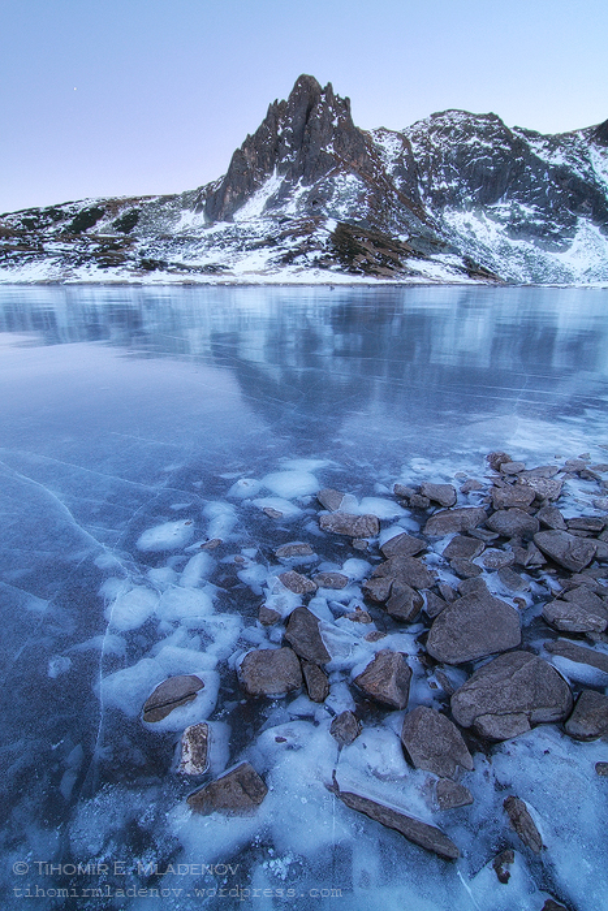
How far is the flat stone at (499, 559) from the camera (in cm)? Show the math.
Edges: (480, 559), (515, 559)
Real size ≈ 24.0 cm
Apparent size = 515 - 480 = 35 px
Focal length ≈ 430 px
Depth = focal length × real size / apparent size = 430 × 24.0 / 35 = 294.9 cm
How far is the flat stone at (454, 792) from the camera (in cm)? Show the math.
Edges: (435, 795), (472, 796)
Real size ≈ 14.4 cm
Apparent size = √((472 - 435)² + (796 - 795)²) = 37 px
Depth = focal length × real size / apparent size = 430 × 14.4 / 37 = 167.4 cm
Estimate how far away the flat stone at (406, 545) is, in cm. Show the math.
Edges: (380, 549), (427, 545)
Real size ≈ 34.0 cm
Apparent size = √((427 - 380)² + (549 - 545)²) = 47 px
Depth = focal length × real size / apparent size = 430 × 34.0 / 47 = 311.1 cm
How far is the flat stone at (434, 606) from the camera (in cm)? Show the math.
Edges: (431, 590), (431, 619)
Real size ≈ 17.3 cm
Apparent size = 619 - 590 = 29 px
Depth = focal length × real size / apparent size = 430 × 17.3 / 29 = 256.5 cm
